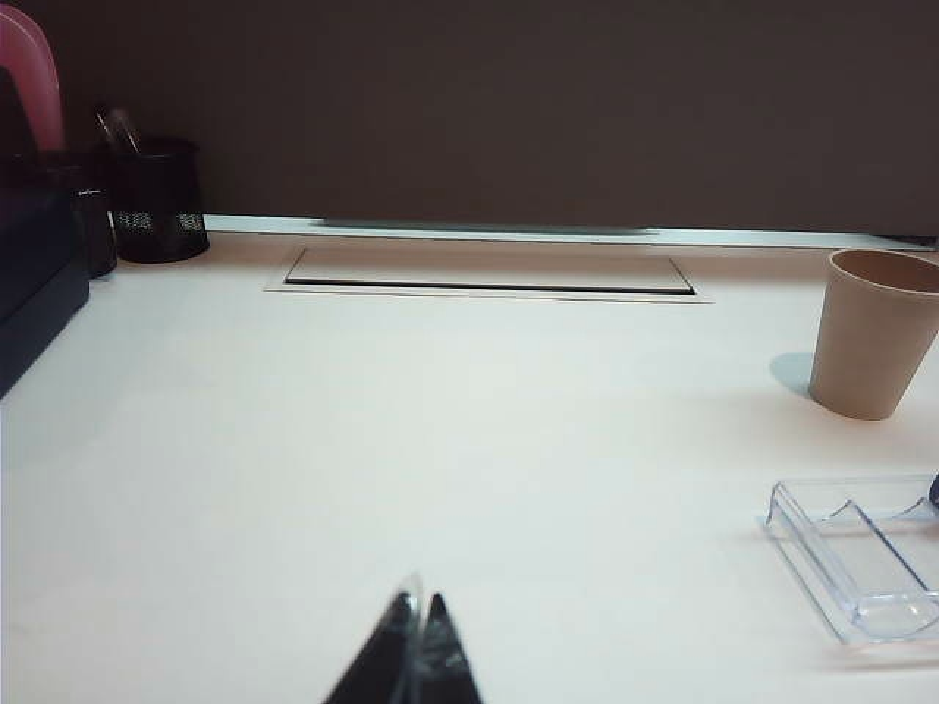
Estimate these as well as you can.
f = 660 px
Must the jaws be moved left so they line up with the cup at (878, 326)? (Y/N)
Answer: N
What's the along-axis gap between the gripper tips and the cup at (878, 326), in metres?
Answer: 0.285
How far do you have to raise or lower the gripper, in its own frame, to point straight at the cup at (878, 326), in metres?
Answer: 0.095 down
